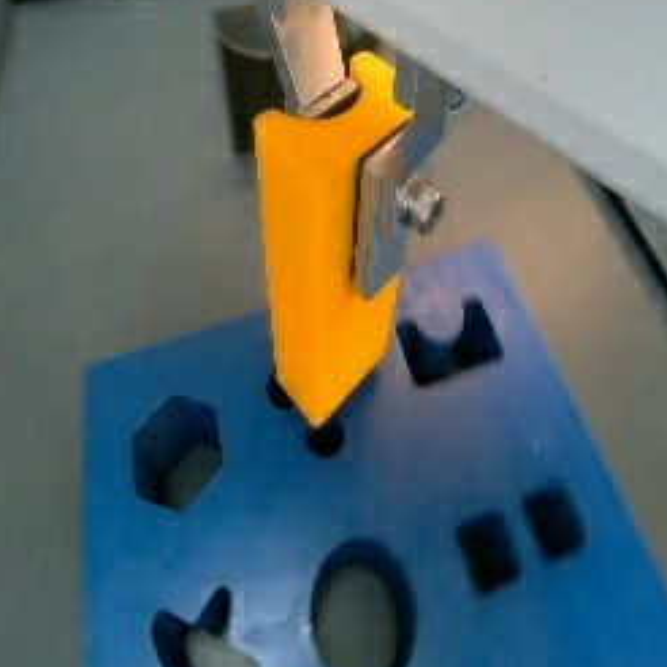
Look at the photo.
- How far away does pixel (4, 17) sit from the point where this was shot? Say it as you would aloud.
- forty-two centimetres
- From where this photo was taken, how far away is pixel (353, 223)? Say it as you would aloud.
- thirteen centimetres
- Report the depth difference of pixel (410, 166) with respect to pixel (562, 120). Say it as you would aloud.
- five centimetres
- please estimate depth for pixel (592, 269)
Say it as you would aloud.
- thirty-one centimetres
